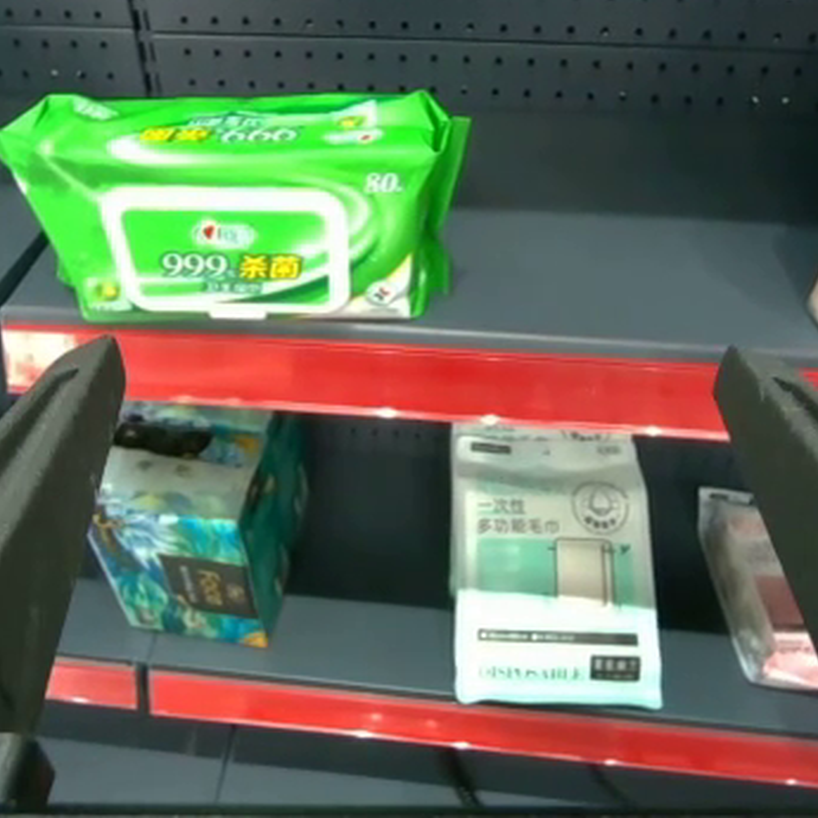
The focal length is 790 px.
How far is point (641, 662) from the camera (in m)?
0.65
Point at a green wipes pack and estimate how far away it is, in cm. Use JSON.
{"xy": [233, 209], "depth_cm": 34.8}
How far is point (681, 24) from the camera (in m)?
0.55
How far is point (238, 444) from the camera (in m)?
0.61
